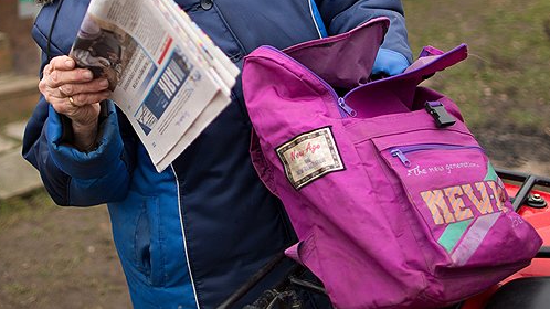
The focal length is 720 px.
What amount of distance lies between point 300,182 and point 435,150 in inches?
10.2

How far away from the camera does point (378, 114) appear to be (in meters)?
1.42

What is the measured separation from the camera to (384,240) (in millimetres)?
1217

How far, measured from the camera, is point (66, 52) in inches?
63.4

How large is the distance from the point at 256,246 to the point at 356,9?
2.06 feet

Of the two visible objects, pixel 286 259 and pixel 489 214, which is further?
pixel 286 259

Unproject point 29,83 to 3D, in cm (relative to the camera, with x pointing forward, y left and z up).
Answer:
(611, 209, 61)

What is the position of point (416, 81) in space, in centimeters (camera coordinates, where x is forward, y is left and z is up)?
(145, -28, 15)

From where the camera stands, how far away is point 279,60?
4.33ft

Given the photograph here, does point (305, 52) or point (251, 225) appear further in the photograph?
point (251, 225)

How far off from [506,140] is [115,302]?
9.58 ft

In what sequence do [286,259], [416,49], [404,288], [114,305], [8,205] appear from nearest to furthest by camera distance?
[404,288] → [286,259] → [114,305] → [8,205] → [416,49]

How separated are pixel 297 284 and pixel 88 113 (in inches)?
21.9

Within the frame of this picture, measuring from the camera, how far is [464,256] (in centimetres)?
122

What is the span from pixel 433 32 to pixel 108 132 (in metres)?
7.51

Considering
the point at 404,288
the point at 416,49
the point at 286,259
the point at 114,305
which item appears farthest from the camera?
the point at 416,49

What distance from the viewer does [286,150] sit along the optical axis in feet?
4.28

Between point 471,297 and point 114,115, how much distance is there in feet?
2.67

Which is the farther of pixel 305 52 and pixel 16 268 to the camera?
pixel 16 268

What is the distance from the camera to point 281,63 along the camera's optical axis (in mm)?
1311

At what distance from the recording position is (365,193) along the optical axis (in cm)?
125

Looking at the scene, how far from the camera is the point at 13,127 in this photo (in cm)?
580

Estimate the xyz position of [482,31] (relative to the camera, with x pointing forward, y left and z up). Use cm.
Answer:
(860, -248, 148)
